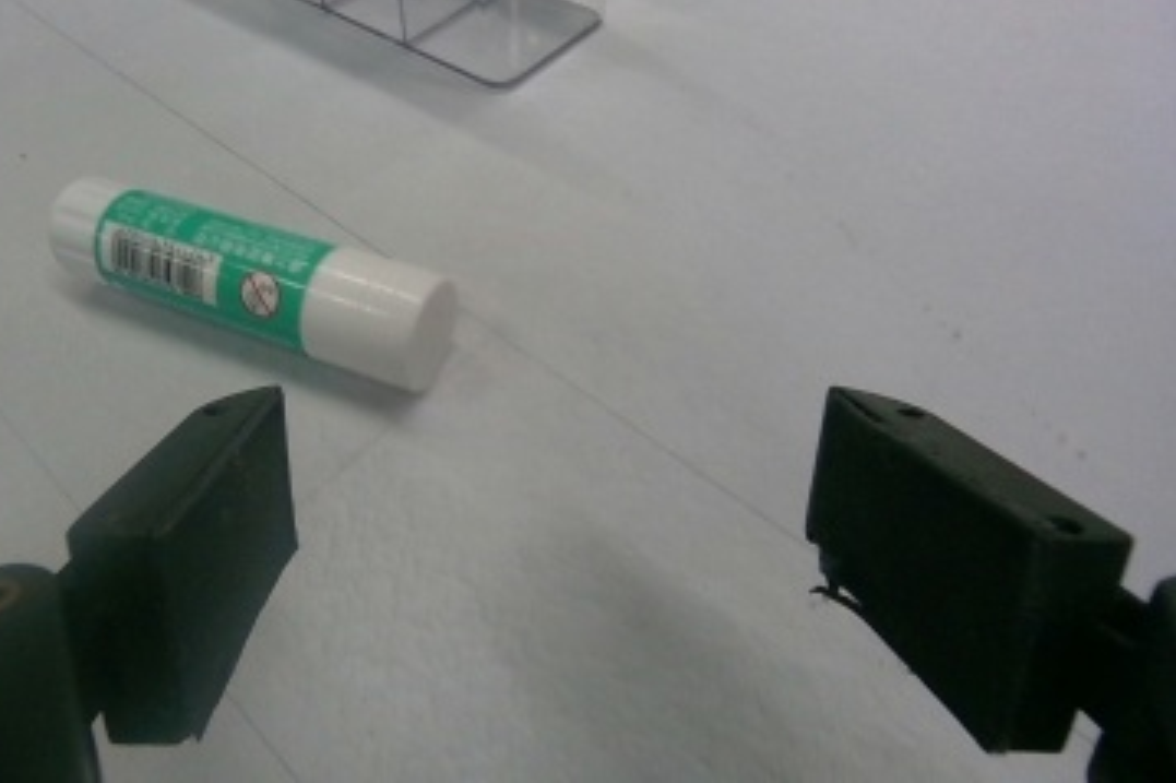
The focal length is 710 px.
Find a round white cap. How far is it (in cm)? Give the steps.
Pixel: (80, 204)
Edge pixels: (66, 266), (95, 179)
Span in the image = √((95 − 66)² + (266 − 179)²) = 92 px
Real span ≈ 2.2 cm
Distance from the camera = focal length × real span / span in the image = 710 × 2.2 / 92 = 17.0 cm
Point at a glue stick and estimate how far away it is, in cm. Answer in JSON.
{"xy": [342, 303], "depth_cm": 14.7}
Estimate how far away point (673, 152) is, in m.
0.208
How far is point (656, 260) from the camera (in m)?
0.184
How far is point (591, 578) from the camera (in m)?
0.137
